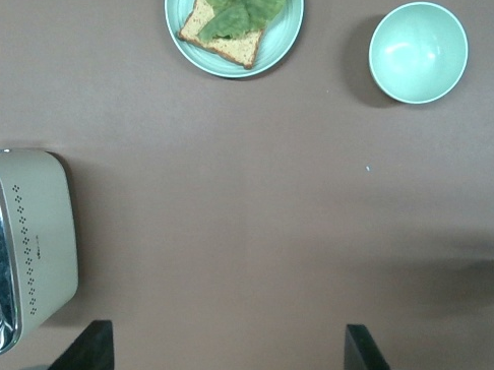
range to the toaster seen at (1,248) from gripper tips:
41 centimetres
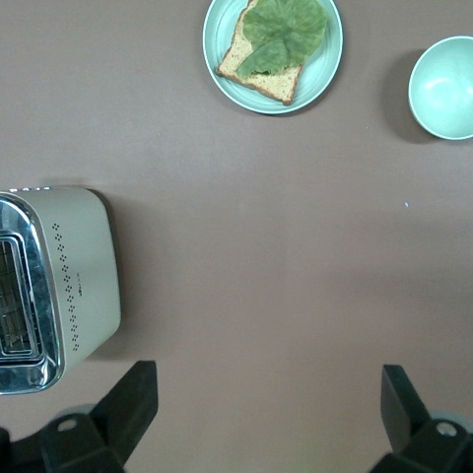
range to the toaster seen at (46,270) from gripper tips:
40 centimetres
